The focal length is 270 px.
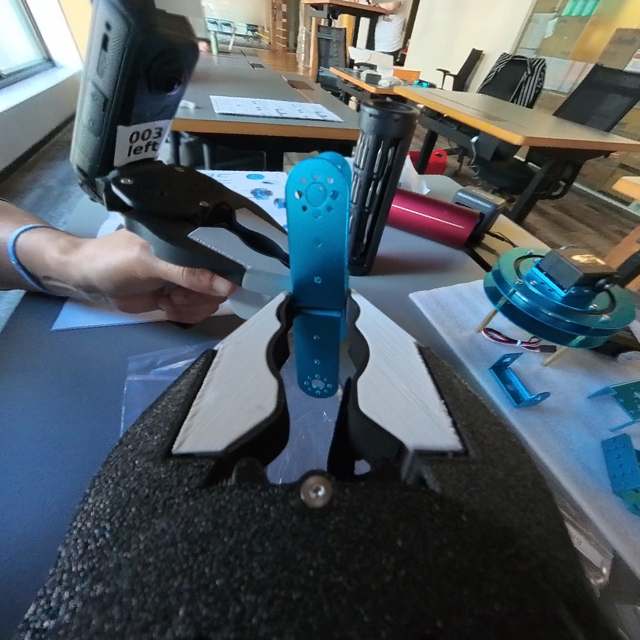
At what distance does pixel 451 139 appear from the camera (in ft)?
4.92

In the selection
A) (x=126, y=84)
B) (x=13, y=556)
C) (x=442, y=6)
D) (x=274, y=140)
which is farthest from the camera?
(x=442, y=6)

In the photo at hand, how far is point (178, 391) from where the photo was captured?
77mm

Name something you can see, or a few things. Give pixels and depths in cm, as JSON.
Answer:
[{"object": "black servo", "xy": [579, 268], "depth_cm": 23.6}, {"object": "bracket", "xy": [317, 242], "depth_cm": 12.0}, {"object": "red cylinder", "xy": [433, 218], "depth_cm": 41.5}, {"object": "black bit case", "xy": [381, 194], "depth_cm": 28.9}]

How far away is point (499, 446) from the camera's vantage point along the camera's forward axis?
0.06 m

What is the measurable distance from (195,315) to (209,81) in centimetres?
149.2

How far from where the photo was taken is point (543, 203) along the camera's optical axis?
8.987ft

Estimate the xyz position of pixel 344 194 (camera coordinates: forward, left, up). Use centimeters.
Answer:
(10.8, -1.0, 5.1)

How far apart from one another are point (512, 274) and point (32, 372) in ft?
1.47

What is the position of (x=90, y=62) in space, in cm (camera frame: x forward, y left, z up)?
(12.8, 10.9, 12.3)

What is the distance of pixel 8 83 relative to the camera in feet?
7.67

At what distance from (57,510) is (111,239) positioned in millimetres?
189

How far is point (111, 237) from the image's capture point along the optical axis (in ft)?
0.70

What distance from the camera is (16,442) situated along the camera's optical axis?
0.19 metres

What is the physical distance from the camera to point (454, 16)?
4429 millimetres

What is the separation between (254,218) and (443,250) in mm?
345

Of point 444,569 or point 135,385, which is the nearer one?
point 444,569
